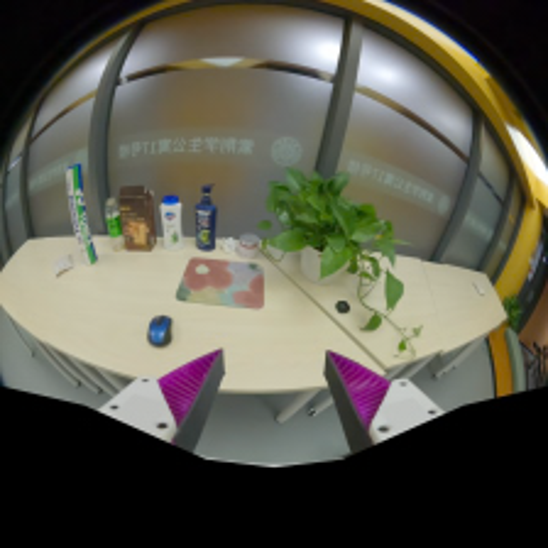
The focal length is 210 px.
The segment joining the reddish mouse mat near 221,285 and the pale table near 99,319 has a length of 40 centimeters.
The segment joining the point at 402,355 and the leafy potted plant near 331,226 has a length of 45 centimeters.
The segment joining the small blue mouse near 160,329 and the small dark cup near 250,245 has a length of 41 centimeters.
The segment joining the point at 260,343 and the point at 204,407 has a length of 42 centimeters.
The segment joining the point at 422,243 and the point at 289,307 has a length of 106 centimeters.
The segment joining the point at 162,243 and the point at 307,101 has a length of 79 centimeters.
